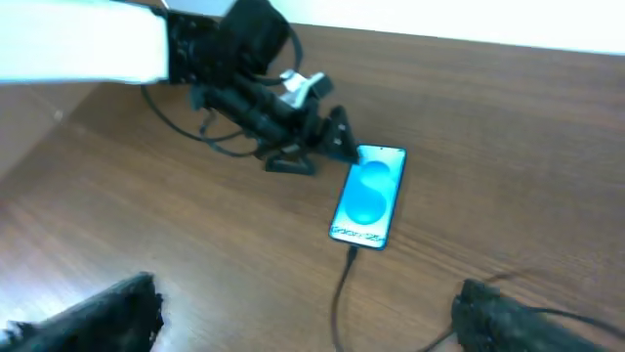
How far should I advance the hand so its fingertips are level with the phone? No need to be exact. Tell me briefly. Estimated 30cm.
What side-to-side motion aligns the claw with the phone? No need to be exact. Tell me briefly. 7cm to the right, more or less.
